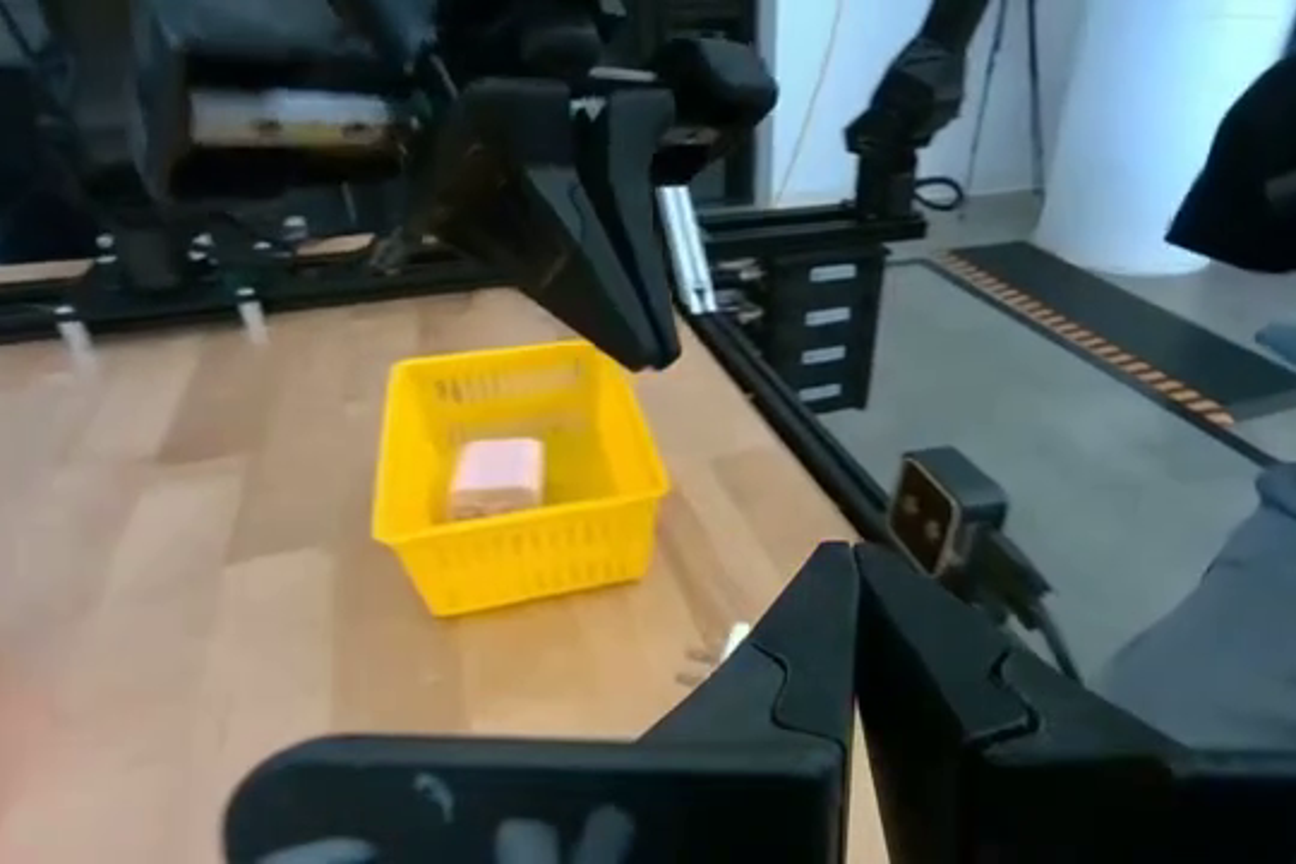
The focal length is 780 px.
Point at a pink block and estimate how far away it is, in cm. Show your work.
Position in the image: (498, 471)
Endpoints: (452, 478), (543, 478)
Apparent size = 543 − 452 = 91 px
Physical size ≈ 4.2 cm
Distance = focal length × physical size ÷ apparent size = 780 × 4.2 ÷ 91 = 36.0 cm
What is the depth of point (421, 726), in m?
0.28
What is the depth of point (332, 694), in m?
0.29
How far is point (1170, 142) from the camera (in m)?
3.08
